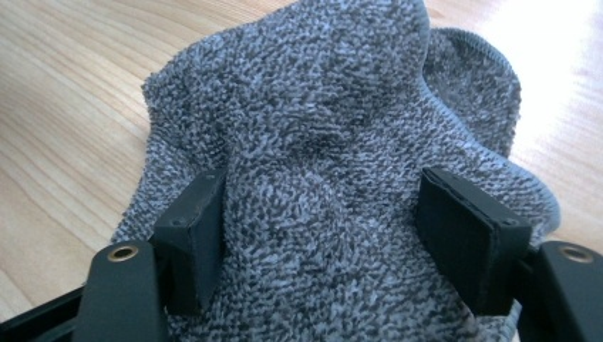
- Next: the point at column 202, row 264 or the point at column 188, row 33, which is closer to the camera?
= point at column 202, row 264
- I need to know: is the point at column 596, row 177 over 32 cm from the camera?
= no
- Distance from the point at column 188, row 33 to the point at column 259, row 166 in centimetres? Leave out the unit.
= 12.2
